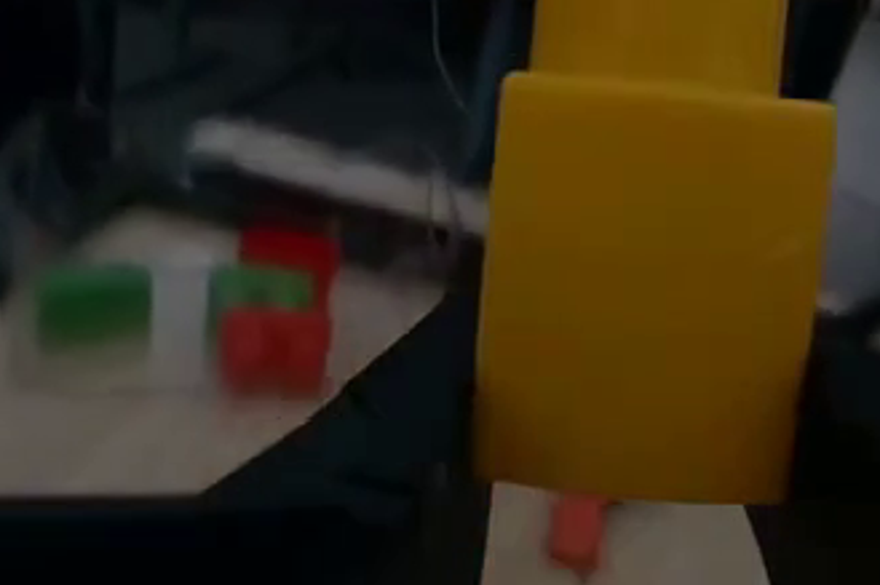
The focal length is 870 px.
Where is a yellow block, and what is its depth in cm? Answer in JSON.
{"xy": [659, 188], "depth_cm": 7.9}
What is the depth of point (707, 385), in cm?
7.9
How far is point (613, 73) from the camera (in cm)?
8.3
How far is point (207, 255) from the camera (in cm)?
62.9
